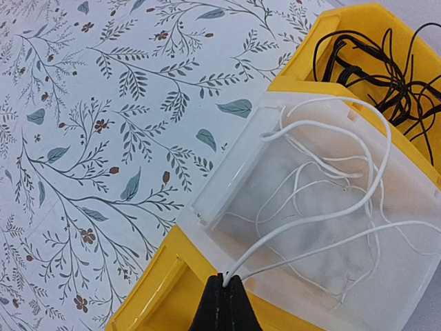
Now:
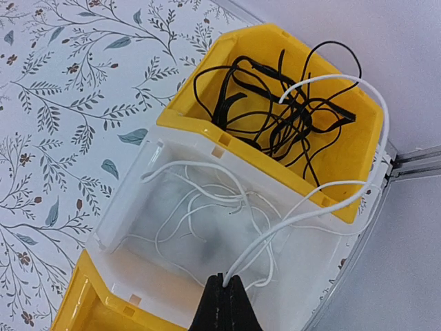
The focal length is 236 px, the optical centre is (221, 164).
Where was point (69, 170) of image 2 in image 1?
[157, 139]
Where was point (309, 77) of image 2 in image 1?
[412, 59]
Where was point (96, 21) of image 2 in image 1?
out of view
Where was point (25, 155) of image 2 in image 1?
[102, 121]
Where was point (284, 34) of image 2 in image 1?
[389, 14]
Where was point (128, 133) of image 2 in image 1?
[228, 103]
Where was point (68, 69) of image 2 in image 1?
[156, 36]
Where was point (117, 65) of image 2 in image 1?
[212, 34]
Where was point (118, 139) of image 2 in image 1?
[217, 108]
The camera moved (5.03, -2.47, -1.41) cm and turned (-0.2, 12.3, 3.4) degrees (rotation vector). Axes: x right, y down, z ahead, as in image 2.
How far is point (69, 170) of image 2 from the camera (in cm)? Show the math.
Same point in image 1: (157, 139)
Lens distortion: too large to triangulate
Estimated depth ≈ 20.0 cm
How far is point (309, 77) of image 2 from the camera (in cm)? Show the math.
Same point in image 1: (412, 59)
Lens distortion: too large to triangulate
Estimated depth ≈ 19.4 cm
